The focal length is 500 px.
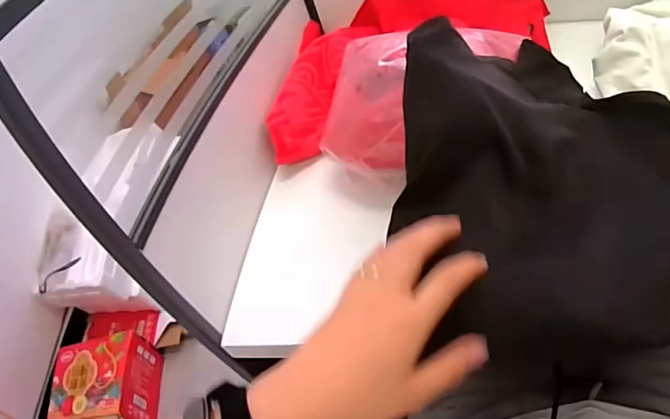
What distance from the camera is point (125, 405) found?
4.258ft

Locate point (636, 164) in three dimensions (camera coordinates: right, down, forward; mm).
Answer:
(273, -46, 401)

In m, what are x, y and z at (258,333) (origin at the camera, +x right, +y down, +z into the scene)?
(-0.103, 0.153, 0.631)

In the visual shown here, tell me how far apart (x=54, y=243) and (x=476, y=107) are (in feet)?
5.31

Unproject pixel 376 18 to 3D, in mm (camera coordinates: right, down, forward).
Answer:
(46, -278, 699)

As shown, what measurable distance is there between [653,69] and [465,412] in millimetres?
423

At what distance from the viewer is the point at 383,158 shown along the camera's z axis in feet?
1.51

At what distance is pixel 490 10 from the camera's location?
0.61 meters

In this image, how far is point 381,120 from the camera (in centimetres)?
44.4

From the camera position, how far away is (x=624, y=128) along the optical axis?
425mm

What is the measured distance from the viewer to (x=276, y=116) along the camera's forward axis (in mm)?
581

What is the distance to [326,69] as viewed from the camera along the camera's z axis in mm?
633

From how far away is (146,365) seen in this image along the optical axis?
1.47m

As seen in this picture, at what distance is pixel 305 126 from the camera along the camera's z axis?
0.59 meters
